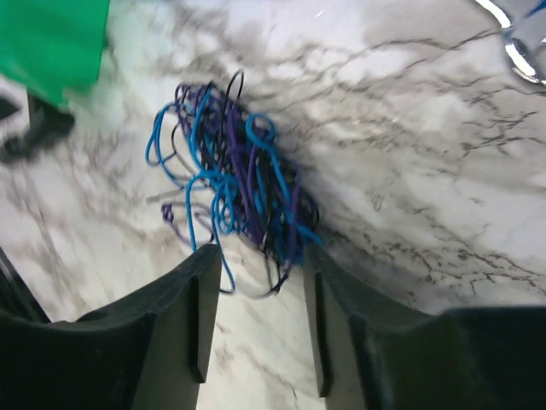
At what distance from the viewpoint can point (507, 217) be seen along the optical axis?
0.416 feet

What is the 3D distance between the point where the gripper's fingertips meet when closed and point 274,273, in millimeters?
45

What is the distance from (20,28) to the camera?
0.230m

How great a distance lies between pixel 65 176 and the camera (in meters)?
0.332

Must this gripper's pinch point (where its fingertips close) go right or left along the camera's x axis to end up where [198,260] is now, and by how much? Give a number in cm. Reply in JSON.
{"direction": "left", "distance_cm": 2.1}

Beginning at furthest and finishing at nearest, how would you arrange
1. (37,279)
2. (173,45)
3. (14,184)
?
(14,184) > (37,279) > (173,45)

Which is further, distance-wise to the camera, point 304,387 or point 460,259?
point 304,387

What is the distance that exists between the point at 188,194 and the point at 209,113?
0.190 feet

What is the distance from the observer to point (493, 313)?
0.033m

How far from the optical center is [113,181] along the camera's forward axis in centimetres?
28.1

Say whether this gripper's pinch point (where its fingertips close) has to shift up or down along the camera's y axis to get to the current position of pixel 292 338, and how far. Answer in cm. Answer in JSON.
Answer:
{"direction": "down", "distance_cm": 5.3}

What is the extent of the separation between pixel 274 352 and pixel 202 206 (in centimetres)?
10.1

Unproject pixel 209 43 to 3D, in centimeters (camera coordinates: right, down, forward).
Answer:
(-4.2, -10.3, 21.2)

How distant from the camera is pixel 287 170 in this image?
18.1 centimetres

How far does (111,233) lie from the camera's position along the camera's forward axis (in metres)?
0.286

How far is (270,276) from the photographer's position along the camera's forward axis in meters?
0.192

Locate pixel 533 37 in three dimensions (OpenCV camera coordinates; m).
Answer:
(0.093, -0.061, 0.119)

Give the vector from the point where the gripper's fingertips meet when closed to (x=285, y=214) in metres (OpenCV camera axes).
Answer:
(0.011, -0.016, 0.006)

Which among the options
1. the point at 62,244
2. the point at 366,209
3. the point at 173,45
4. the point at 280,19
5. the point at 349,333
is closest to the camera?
the point at 349,333

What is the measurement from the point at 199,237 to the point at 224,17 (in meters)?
0.139

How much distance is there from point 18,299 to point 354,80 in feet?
1.542

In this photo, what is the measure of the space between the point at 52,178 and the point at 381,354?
0.393 metres

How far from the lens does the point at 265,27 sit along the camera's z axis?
0.187m

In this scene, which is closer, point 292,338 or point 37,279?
point 292,338

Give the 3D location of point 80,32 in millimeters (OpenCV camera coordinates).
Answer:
(-154, -137, 262)
